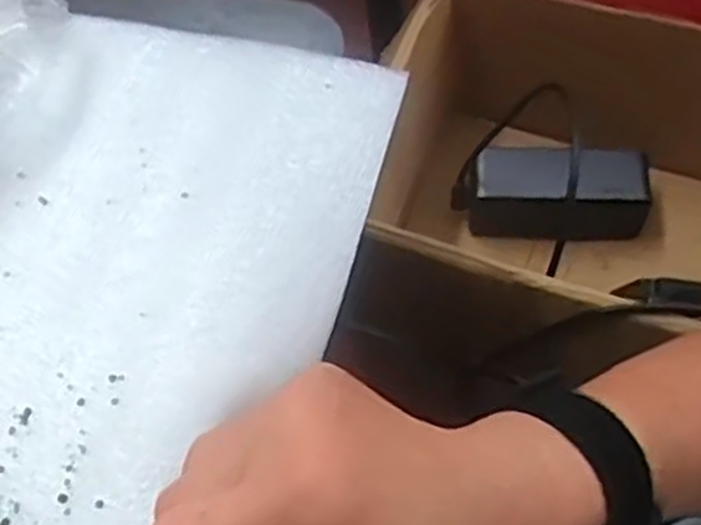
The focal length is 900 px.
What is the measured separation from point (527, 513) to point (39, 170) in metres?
0.240

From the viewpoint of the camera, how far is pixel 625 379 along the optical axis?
0.340 meters

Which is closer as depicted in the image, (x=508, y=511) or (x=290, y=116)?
(x=508, y=511)

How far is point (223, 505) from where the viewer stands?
0.258 meters

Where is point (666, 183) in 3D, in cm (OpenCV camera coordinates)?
(24.8, -6.2, 70.9)

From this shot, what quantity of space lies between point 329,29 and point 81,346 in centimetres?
18.2

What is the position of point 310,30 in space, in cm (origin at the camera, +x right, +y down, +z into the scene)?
(-1.8, -10.6, 41.0)

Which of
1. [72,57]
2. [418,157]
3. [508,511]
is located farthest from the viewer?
[418,157]

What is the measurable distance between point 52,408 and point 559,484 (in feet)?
0.595

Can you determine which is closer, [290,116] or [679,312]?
[290,116]

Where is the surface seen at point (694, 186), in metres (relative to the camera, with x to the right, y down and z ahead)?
(0.268, -0.059, 0.707)

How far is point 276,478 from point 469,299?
340mm

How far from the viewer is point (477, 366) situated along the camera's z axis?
616mm

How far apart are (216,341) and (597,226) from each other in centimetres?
41.4

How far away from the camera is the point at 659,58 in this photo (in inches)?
24.79

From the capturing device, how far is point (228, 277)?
1.143ft

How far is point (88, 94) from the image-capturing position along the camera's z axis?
0.394 metres

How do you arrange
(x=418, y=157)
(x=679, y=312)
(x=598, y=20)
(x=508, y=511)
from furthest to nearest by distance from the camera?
(x=418, y=157)
(x=598, y=20)
(x=679, y=312)
(x=508, y=511)

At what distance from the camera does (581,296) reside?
515mm

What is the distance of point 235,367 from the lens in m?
0.336

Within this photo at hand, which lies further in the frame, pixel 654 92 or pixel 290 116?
pixel 654 92

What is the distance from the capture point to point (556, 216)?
66.8 centimetres

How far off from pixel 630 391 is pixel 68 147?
0.248 m
